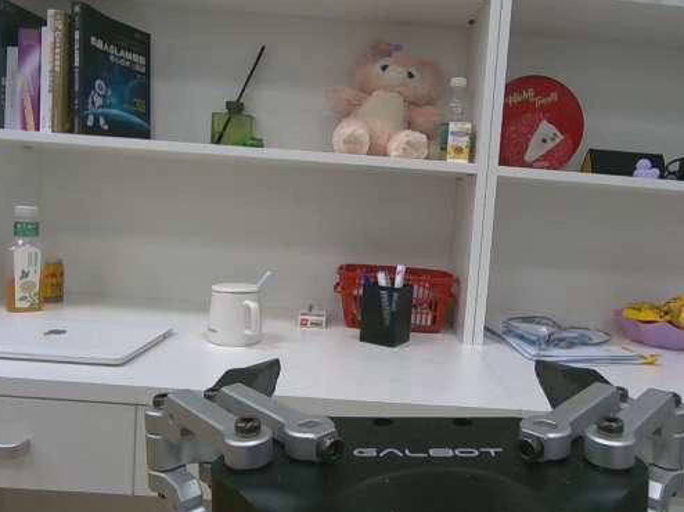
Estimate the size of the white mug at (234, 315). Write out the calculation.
Real span ≈ 10.7 cm
Opposite edges: (234, 282), (234, 346)
Span in pixels = 346 − 282 = 64 px
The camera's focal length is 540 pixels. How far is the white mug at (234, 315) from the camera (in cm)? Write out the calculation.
Depth = focal length × real span / span in pixels = 540 × 10.7 / 64 = 90.3 cm
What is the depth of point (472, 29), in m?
1.174
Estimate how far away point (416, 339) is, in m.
1.048
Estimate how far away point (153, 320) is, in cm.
105.2
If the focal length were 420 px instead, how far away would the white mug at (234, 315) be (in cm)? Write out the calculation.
Depth = focal length × real span / span in pixels = 420 × 10.7 / 64 = 70.2 cm
